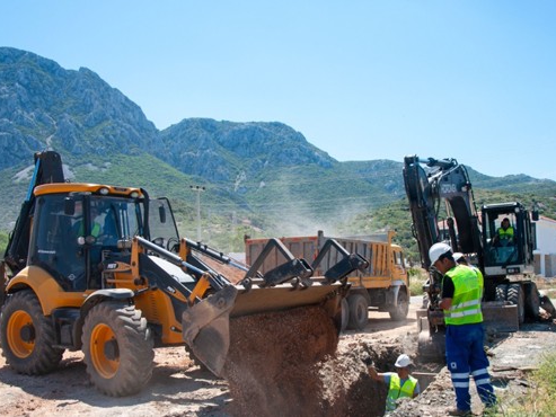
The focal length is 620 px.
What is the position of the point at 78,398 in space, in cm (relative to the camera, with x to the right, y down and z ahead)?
(-244, 233, 763)

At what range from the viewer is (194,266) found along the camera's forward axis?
849cm

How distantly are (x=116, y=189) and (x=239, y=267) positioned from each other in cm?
223

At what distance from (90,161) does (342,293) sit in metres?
64.4

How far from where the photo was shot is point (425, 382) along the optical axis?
29.9 feet

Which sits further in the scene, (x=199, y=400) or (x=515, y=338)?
(x=515, y=338)

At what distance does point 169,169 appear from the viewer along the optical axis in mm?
76696

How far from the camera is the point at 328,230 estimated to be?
183ft

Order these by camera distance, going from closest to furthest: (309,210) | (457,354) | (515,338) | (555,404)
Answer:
1. (555,404)
2. (457,354)
3. (515,338)
4. (309,210)

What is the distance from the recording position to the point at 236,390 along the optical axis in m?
6.65

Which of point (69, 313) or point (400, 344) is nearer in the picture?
point (69, 313)

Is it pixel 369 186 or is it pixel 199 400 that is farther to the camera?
pixel 369 186

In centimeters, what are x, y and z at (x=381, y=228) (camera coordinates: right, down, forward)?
(897, 171, 5312)

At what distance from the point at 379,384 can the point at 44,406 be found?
4541mm

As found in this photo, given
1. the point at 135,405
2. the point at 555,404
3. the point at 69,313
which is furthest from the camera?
the point at 69,313

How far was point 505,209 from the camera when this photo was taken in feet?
44.9

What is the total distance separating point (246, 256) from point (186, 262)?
7217 mm

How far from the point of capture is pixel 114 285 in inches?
346

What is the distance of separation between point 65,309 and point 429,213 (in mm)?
6548

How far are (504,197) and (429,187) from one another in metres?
44.0

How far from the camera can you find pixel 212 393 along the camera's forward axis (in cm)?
771

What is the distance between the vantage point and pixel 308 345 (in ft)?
24.7

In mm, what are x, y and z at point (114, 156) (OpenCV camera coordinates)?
(-19364, -6213, 73729)
